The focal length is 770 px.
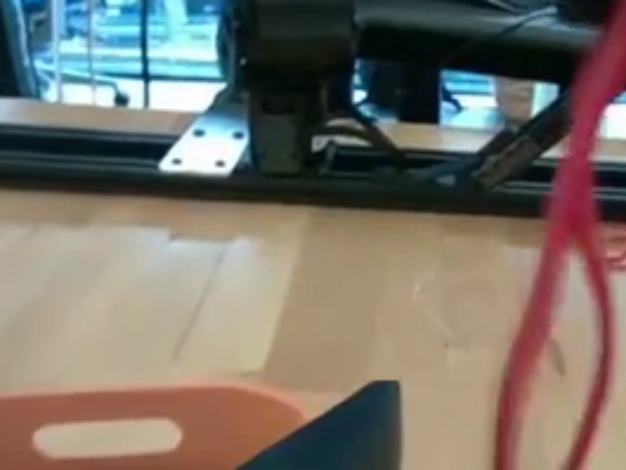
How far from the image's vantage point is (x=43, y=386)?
40.0 cm

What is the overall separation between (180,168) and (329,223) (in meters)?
0.113

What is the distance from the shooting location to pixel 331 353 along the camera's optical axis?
0.413 metres

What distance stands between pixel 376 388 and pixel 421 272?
386 millimetres

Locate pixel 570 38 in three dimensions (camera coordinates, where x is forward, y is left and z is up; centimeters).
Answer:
(75.4, -26.0, 20.1)

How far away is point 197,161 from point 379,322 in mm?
209

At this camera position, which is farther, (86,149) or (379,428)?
(86,149)

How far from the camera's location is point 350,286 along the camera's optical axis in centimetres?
46.8

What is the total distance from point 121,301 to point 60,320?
1.29 inches

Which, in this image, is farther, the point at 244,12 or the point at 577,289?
the point at 244,12

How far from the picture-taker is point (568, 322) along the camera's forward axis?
1.412ft

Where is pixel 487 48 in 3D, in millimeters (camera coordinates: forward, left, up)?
(782, -181, 193)

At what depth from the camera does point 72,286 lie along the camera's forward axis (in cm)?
47.6

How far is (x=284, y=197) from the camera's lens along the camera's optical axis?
562 millimetres

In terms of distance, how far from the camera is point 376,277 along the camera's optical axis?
1.568 feet

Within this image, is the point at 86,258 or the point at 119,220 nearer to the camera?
the point at 86,258

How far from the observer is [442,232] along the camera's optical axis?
0.525m
